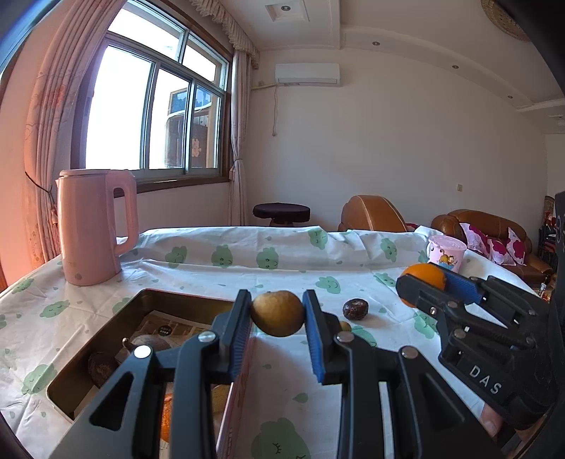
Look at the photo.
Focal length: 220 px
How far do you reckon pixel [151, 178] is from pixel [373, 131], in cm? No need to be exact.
234 centimetres.
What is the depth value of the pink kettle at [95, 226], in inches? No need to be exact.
11 inches.
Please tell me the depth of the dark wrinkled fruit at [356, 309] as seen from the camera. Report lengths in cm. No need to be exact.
27 centimetres.
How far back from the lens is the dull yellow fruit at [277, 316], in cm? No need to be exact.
10 centimetres.
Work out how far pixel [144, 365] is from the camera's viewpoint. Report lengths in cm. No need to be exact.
6 centimetres.
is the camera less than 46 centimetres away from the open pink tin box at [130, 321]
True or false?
True.
